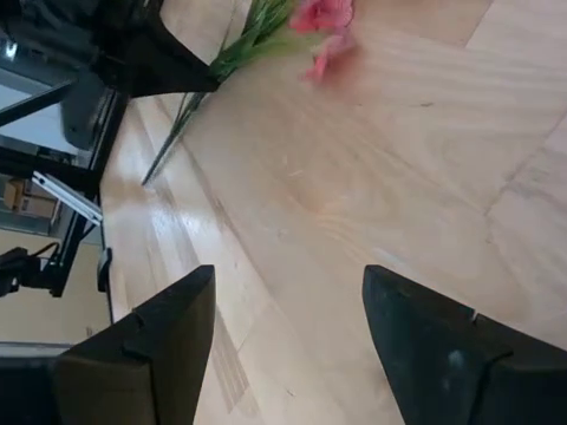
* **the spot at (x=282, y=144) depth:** 9.2 inches
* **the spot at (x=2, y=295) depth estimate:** 27.4 inches
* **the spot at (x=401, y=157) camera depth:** 6.4 inches
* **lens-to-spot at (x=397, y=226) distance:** 6.2 inches
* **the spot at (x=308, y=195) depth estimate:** 8.1 inches
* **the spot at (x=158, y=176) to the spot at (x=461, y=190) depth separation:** 10.9 inches
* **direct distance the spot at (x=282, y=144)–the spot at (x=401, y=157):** 3.5 inches
